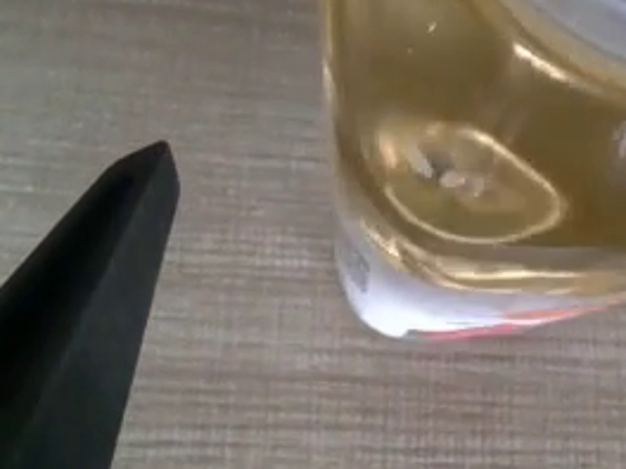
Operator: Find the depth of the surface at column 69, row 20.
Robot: It's roughly 23.5 cm from the lens.
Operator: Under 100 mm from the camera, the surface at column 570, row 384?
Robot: no
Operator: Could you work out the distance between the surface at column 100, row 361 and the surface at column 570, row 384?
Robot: I'd say 15.0 cm.
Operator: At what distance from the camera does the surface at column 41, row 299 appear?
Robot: About 9.1 cm from the camera.
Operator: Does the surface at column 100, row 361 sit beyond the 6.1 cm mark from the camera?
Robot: yes
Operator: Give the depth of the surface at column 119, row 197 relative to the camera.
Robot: Estimated at 10.7 cm.
